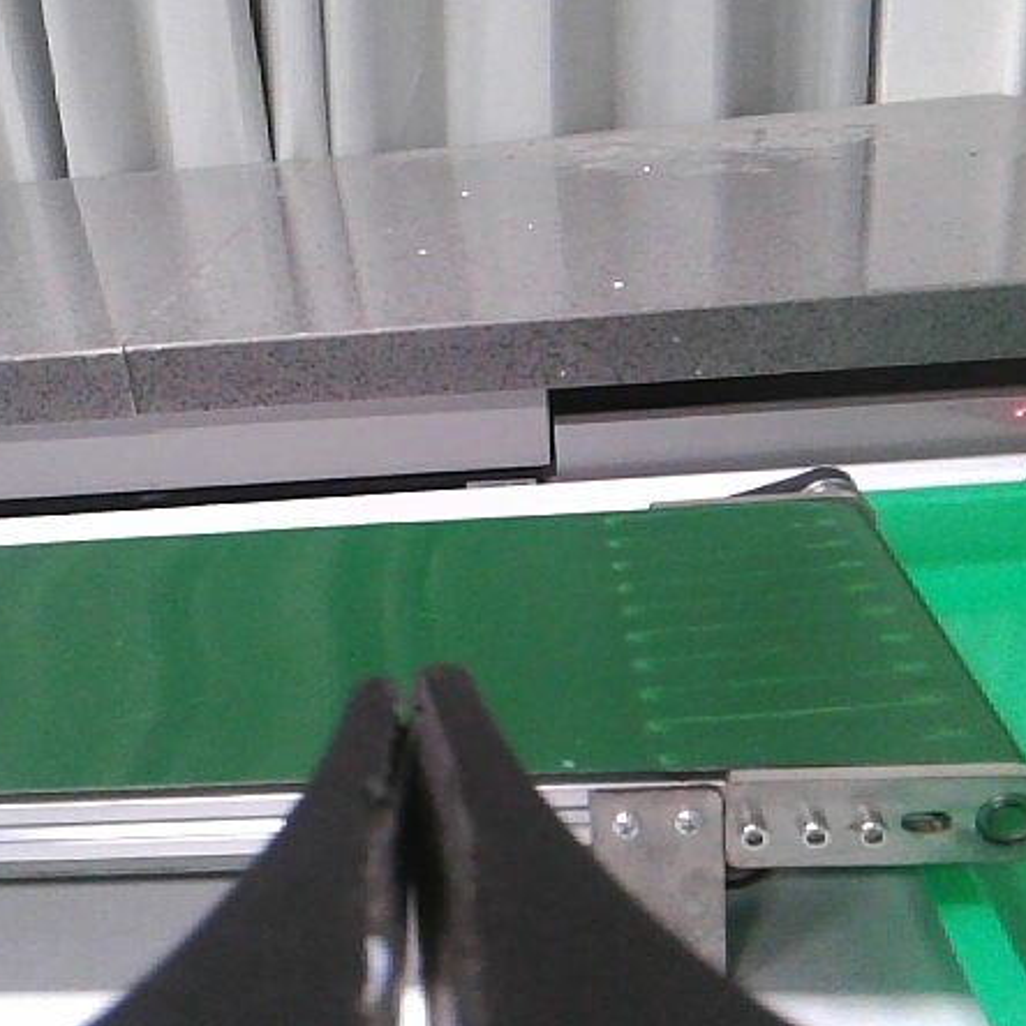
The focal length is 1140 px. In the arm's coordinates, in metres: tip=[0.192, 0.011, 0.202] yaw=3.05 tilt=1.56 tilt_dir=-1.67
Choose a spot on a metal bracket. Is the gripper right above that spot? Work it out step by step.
Metal bracket: pixel (655, 835)
Where the gripper would land: below the image
Error right in the image ≈ 0.051 m
Error up in the image ≈ 0.144 m
Image right, in the arm's axes = (cos(yaw), sin(yaw)) = (cos(3.05), sin(3.05)) = (-0.996, 0.091)
Image up, in the arm's axes = (-sin(yaw), cos(yaw)) = (-0.091, -0.996)
Move = error right × image right + error up × image up = 0.051 × (-0.996, 0.091) + 0.144 × (-0.091, -0.996) = (-0.064, -0.139) m
New position = tip + move = (0.192, 0.011) + (-0.064, -0.139) = (0.128, -0.128) m
Length of the move = √((-0.064)² + (-0.139)²) = 0.153 m
Lined up (within 0.02 m)? 0.153 ≥ 0.02, so no
